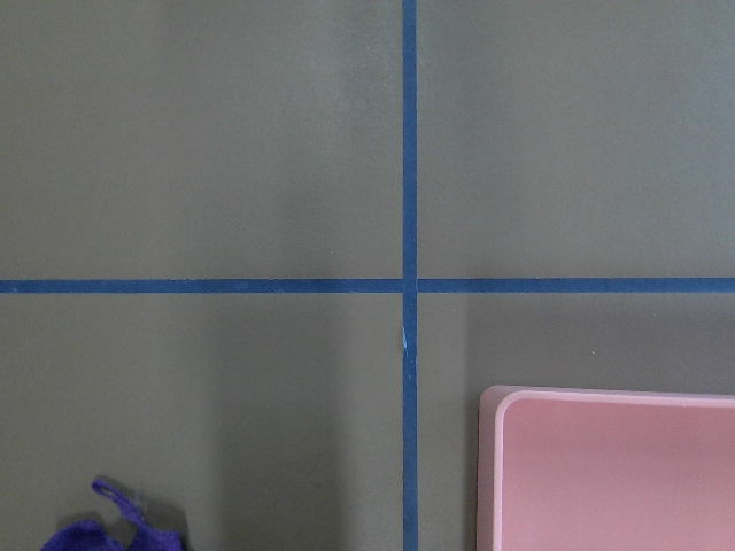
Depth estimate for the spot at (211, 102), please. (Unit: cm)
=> The camera is 39.5 centimeters from the spot at (211, 102).
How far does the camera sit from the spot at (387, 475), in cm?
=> 36.9 centimeters.
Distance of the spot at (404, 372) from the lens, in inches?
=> 14.7 inches from the camera.
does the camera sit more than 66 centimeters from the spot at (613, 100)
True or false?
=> False.
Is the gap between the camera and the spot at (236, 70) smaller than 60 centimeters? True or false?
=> True.
